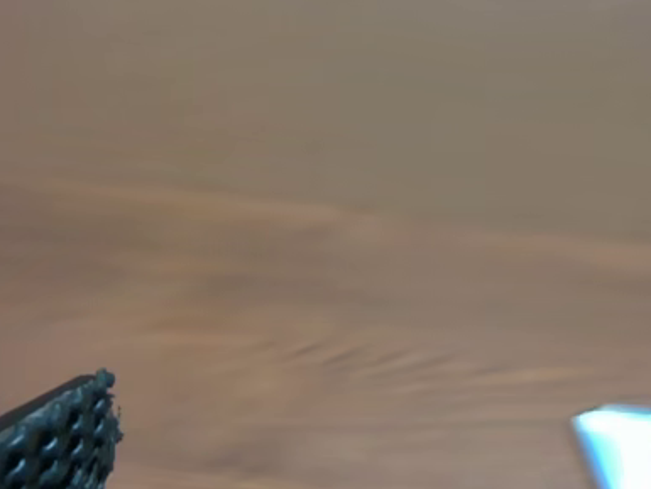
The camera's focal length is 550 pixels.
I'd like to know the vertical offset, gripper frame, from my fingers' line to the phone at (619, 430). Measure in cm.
down 20
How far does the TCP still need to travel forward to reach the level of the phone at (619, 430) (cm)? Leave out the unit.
18
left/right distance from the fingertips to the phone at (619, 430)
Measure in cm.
right 15
